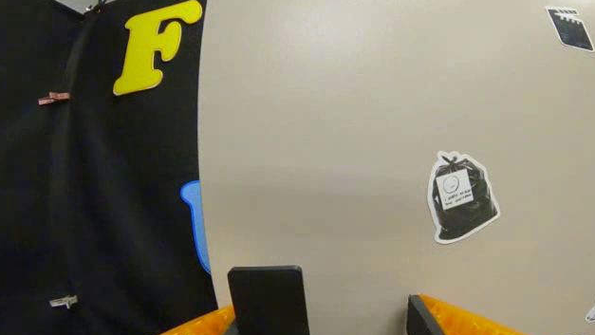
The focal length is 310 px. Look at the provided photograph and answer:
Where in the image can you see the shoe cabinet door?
(382,129)

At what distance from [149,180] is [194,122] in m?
0.194

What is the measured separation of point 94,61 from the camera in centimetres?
75.5

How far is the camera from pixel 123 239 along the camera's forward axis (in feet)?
2.284

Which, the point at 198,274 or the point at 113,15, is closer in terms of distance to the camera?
the point at 198,274

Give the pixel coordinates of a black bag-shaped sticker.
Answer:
(461, 197)

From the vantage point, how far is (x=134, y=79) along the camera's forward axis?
2.377 ft

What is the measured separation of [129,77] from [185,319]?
73.4 centimetres

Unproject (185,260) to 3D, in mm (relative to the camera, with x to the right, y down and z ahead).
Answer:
(-269, 248, 672)

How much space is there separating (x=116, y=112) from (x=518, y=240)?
0.877 meters

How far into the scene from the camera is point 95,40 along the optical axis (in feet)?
2.512

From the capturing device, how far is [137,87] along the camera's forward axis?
721 mm

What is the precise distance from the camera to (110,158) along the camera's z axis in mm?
717

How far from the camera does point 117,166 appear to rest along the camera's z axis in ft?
2.338

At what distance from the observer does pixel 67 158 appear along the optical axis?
720mm

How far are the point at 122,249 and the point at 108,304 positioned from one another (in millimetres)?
223

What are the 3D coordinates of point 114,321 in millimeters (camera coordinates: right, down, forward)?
(-553, 503, 684)
